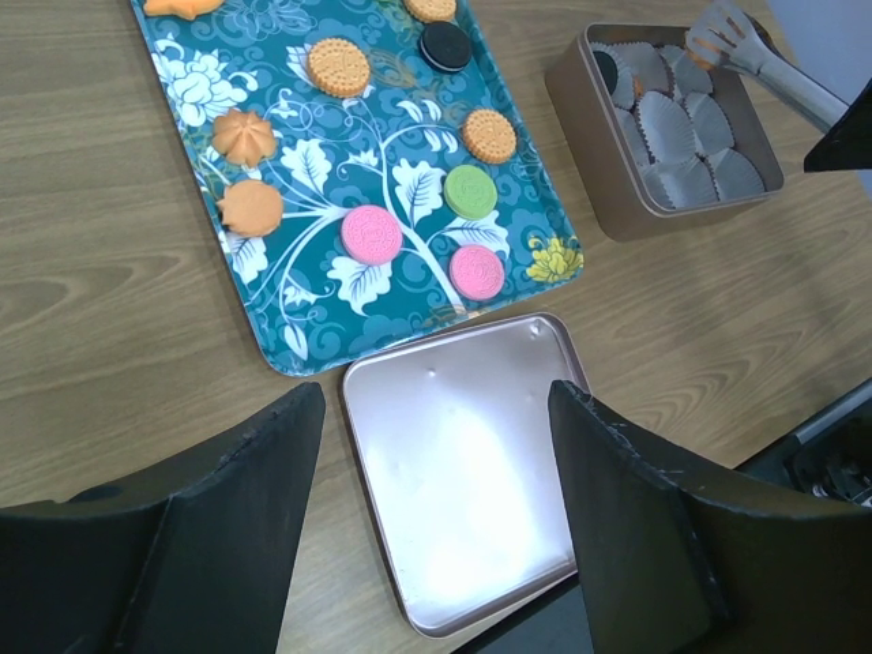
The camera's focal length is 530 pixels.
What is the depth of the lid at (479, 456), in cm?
36.6
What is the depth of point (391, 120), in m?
0.418
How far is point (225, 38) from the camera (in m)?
0.383
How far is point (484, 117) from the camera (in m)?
0.440
